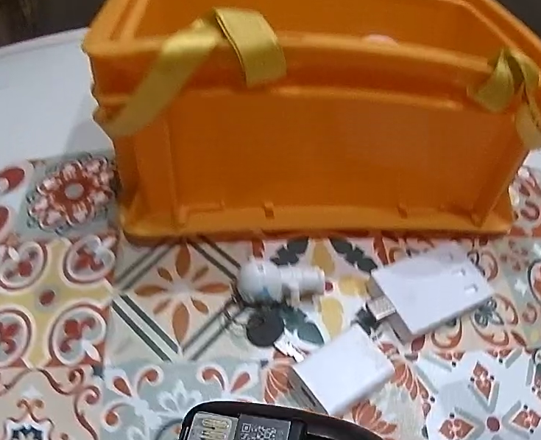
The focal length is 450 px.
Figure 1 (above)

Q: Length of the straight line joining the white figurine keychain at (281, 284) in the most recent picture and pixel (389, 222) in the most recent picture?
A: It comes to 96 millimeters.
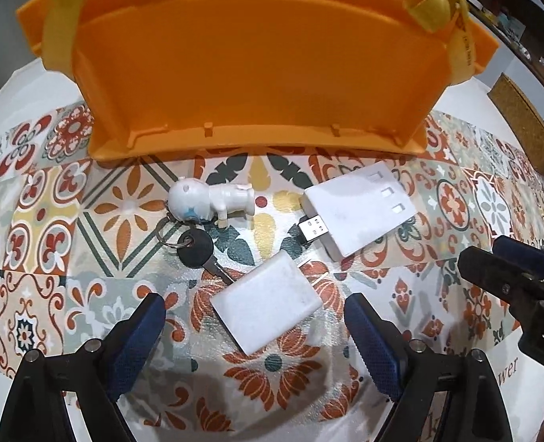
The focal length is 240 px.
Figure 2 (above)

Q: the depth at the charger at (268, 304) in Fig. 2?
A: It's 112 millimeters away.
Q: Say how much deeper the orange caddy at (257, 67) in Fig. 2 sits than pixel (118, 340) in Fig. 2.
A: by 50 millimeters
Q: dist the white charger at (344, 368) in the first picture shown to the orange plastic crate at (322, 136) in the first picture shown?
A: 130 millimeters
